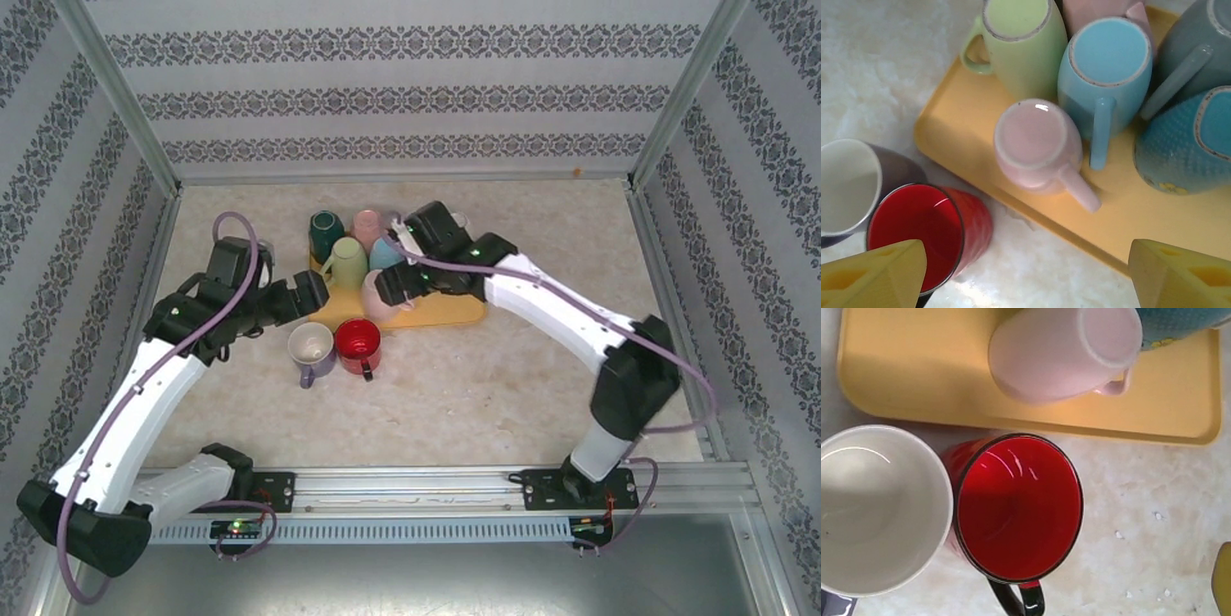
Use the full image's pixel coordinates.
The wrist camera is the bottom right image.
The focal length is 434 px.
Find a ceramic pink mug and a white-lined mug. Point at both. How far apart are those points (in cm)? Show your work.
Ceramic pink mug: pixel (1067, 346), depth: about 27.3 cm
White-lined mug: pixel (867, 511), depth: about 29.6 cm
Offset in the image plane: about 17.3 cm
Depth offset = 29.6 - 27.3 = 2.3 cm
Total distance = sqrt(offset in the image plane^2 + depth offset^2) = sqrt(17.3^2 + 2.3^2) = 17.5 cm
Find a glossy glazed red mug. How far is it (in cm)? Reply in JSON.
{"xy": [1016, 511], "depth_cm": 33.0}
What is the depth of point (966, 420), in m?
0.33
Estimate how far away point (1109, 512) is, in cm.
39.2
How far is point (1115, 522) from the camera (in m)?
0.39
